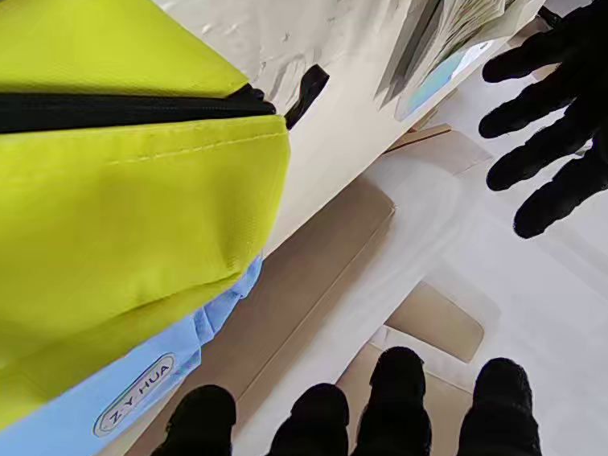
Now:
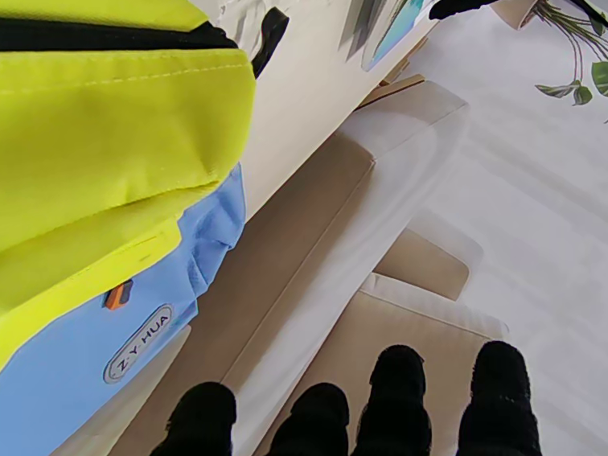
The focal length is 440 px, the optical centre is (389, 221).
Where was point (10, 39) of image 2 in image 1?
[31, 116]
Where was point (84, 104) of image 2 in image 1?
[103, 189]
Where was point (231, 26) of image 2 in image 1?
[269, 81]
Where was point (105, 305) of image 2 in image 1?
hidden
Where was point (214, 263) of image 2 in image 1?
[223, 311]
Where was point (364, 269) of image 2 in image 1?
[376, 320]
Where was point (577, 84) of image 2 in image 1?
hidden
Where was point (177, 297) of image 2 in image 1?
[181, 347]
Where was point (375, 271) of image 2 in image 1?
[387, 324]
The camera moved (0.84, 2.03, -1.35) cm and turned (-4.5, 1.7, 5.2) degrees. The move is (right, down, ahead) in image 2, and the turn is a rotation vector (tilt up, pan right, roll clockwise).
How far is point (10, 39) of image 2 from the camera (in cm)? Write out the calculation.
Match in image 1: (31, 116)
Lens distortion: small
Without the rotation = (31, 116) rotated by (4.5, -1.7, -5.2) degrees = (-9, 111)
Disparity in y = 111 − 39 = 72 px
Pixels from centre = 111 − 221 = -110 px
Depth = (focal length × move down − pixels from centre × move ahead) ÷ disparity = (440 × 2.03 − (-110) × (-1.35)) ÷ 72 = (893.2 − 148.5) ÷ 72 = 744.7 ÷ 72 = 10.3 cm
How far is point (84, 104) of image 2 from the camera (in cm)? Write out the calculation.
Match in image 1: (103, 189)
Lens distortion: small
Without the rotation = (103, 189) rotated by (4.5, -1.7, -5.2) degrees = (79, 181)
Disparity in y = 181 − 104 = 77 px
Pixels from centre = 181 − 221 = -40 px
Depth = (focal length × move down − pixels from centre × move ahead) ÷ disparity = (440 × 2.03 − (-40) × (-1.35)) ÷ 77 = (893.2 − 54) ÷ 77 = 839.2 ÷ 77 = 10.9 cm
